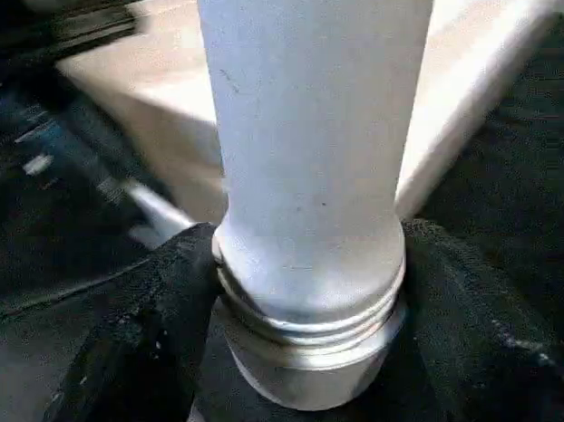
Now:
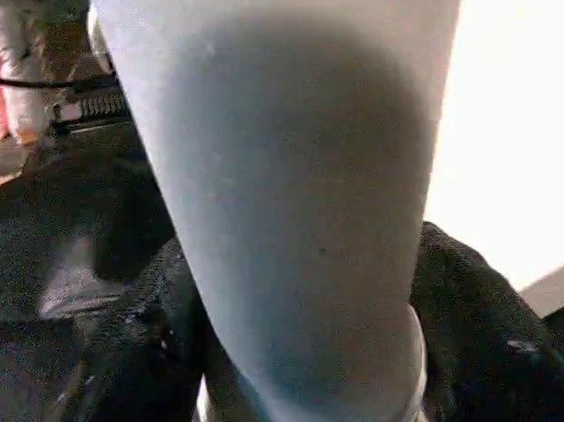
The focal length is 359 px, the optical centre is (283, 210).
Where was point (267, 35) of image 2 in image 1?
out of view
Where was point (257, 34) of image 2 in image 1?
out of view
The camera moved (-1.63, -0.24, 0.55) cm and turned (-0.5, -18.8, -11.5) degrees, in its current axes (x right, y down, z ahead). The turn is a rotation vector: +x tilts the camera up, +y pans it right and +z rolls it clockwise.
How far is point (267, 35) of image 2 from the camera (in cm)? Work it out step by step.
In image 1: out of view, so can't triangulate
Depth by eye ≈ 4.2 cm
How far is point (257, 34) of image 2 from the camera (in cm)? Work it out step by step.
In image 1: out of view, so can't triangulate
Depth by eye ≈ 4.2 cm
